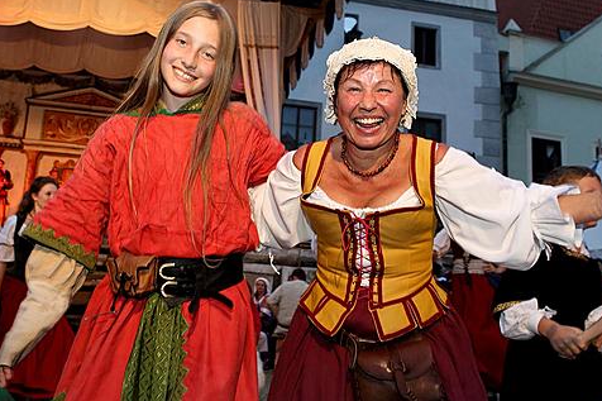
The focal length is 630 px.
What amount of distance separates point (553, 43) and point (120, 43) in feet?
44.2

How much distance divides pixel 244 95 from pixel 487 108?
8973 mm

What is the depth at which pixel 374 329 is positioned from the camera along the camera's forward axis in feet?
6.85

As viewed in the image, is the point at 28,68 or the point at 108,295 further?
the point at 28,68

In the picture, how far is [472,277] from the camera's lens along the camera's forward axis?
6.54 metres

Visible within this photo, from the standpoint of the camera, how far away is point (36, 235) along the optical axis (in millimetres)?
2022

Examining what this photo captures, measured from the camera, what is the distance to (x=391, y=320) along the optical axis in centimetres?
209

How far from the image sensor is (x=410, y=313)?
2124 mm

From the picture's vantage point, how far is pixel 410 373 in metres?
2.02

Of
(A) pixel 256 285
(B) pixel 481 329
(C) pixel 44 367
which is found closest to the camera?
(C) pixel 44 367

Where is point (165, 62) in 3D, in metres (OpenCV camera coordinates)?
(-0.50, -0.51, 2.28)

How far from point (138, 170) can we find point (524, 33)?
18.7 meters

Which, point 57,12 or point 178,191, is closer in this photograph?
point 178,191

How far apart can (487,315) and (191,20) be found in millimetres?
4934

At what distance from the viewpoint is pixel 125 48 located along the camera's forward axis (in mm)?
11773

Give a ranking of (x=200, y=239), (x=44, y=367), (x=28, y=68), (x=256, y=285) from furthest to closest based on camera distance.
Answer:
(x=28, y=68)
(x=256, y=285)
(x=44, y=367)
(x=200, y=239)

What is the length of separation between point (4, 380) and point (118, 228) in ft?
1.89

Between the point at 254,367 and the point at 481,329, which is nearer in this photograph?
the point at 254,367

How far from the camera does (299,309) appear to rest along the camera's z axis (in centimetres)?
236

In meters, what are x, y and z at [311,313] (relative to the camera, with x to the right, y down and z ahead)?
(0.04, 0.40, 2.26)

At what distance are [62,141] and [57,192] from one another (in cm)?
1151

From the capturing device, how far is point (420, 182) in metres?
2.15

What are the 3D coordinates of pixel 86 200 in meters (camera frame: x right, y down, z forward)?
(-0.73, 0.00, 2.13)
